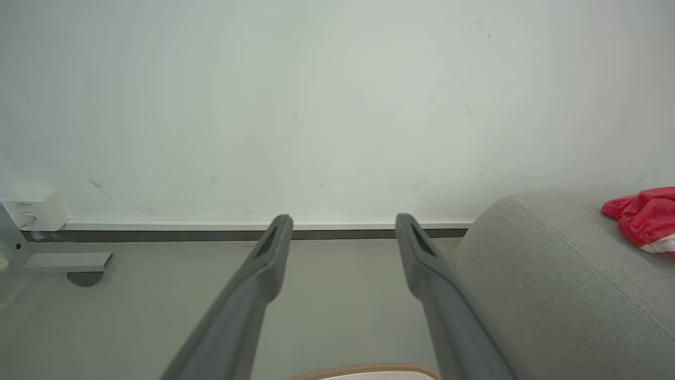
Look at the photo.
What's the z-distance of the point at 512,18 from the camera?
21.4 inches
What's the z-distance of the point at 524,207 from the camera?
19.8 inches
What's the z-distance of the point at 432,284 from the camera?
3.0 inches
What's the z-distance of the point at 595,311 from the camera?
13.8 inches
What's the z-distance of the point at 75,287 from the camera?
22.4 inches
What's the z-distance of the point at 290,131 from the camera?
24.1 inches
Find the distance between the point at 65,47 and the camera.
17.6 inches
If you stretched a string from the point at 595,311 straight to the point at 290,131, how long would it be?
25.1 inches
